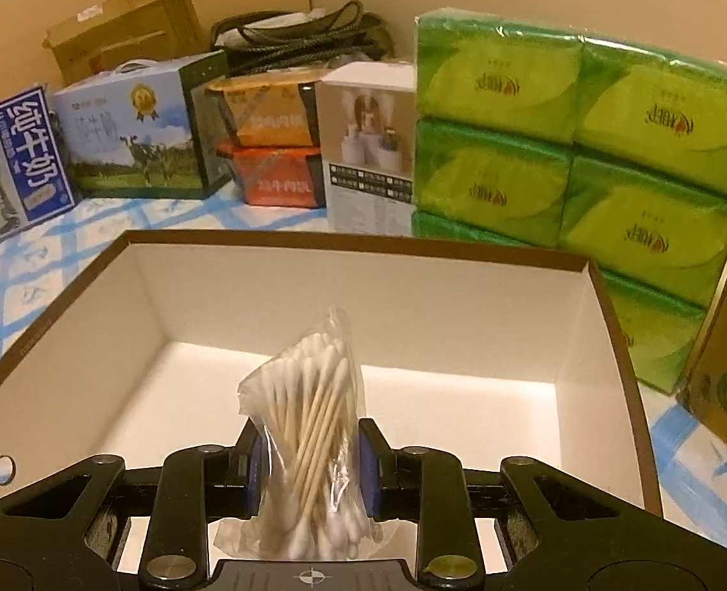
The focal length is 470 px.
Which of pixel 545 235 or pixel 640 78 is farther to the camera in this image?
pixel 545 235

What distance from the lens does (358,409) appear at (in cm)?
14.3

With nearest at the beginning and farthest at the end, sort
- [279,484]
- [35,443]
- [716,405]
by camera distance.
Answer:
[279,484] < [35,443] < [716,405]

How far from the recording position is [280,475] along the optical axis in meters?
0.12

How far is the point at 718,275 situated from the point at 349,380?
0.29m

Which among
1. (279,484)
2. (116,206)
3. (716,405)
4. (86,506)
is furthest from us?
(116,206)

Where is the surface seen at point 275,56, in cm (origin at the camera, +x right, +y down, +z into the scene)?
(-20.6, -59.8, 108.0)

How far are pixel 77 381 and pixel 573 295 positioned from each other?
34.7 centimetres

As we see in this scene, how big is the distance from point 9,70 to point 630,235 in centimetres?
156.1

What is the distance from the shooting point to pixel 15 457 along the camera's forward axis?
232 millimetres

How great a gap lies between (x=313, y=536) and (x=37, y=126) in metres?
0.78

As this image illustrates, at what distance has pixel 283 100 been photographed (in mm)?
533

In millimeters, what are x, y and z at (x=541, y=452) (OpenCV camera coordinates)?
(125, 106, 304)

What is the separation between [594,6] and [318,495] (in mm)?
975

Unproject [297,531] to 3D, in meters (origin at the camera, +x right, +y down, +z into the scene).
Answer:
(-0.016, 0.062, 0.114)

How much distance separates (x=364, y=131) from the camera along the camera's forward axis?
1.489 feet

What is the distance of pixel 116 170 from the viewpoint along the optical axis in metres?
0.68

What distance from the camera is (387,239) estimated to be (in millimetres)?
316

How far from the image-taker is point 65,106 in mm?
630

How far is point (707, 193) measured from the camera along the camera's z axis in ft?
0.85

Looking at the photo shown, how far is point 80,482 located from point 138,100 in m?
0.67

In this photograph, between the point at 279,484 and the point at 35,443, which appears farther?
the point at 35,443
